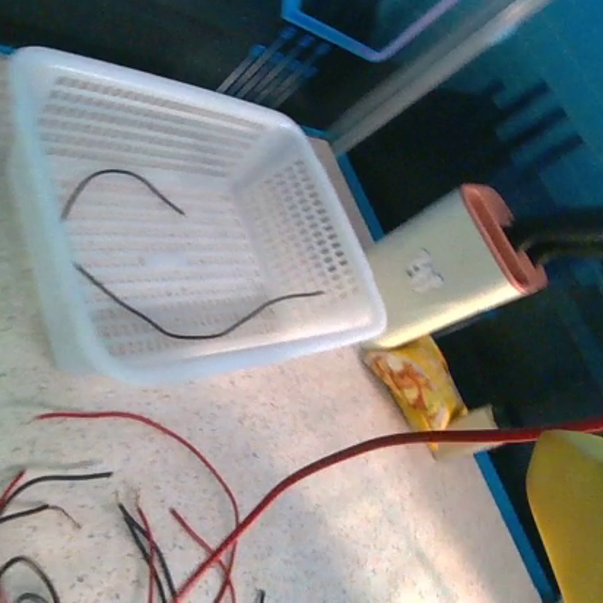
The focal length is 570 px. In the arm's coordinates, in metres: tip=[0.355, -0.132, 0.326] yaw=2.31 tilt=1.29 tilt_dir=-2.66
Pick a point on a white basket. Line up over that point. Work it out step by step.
White basket: at (51, 64)
Going straight down, the gripper lands: left of the image
Gap right in the image ≈ -0.024 m, after correcting for the viewing angle (in raw pixels, the point is right of the landing spot)
Gap up in the image ≈ 0.346 m
Image right, in the arm's axes = (cos(yaw), sin(yaw)) = (cos(2.31), sin(2.31)) = (-0.674, 0.739)
Image up, in the arm's axes = (-sin(yaw), cos(yaw)) = (-0.739, -0.674)
Move = gap right · image right + gap up · image up = -0.024 · (-0.674, 0.739) + 0.346 · (-0.739, -0.674) = (-0.240, -0.251) m
Target = tip + move = (0.355, -0.132) + (-0.240, -0.251) = (0.115, -0.383) m
Length of the move = √((-0.240)² + (-0.251)²) = 0.347 m
Lined up already (within 0.02 m)? 0.347 ≥ 0.02, so no
